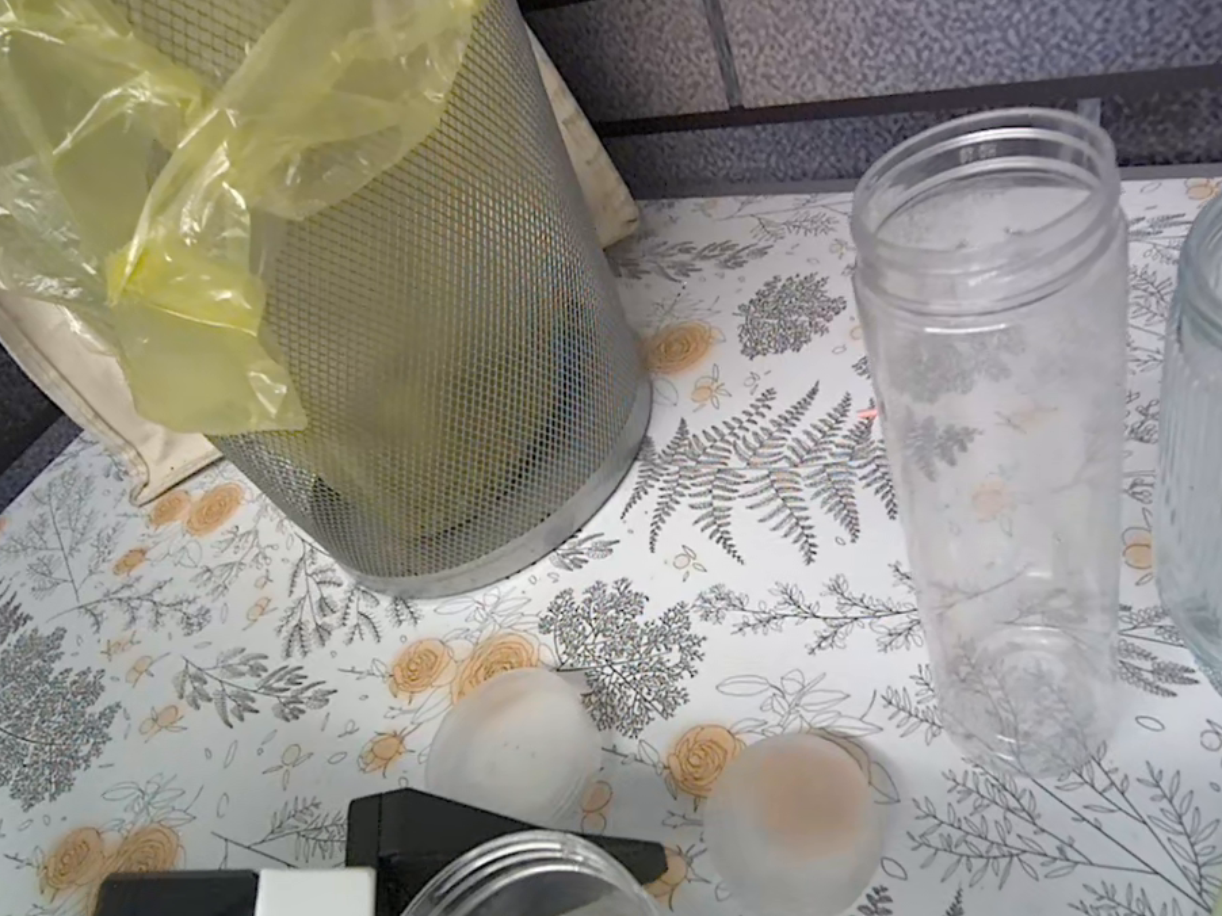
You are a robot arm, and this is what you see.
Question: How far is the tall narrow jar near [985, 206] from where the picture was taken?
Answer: The depth is 19.8 cm.

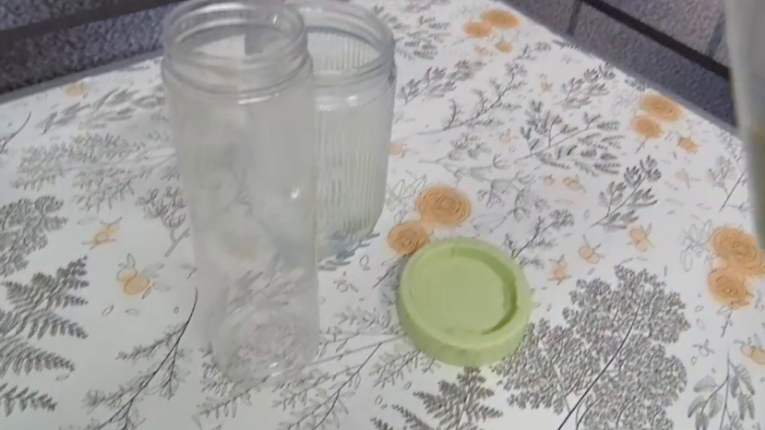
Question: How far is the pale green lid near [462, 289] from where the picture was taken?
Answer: The depth is 37.8 cm.

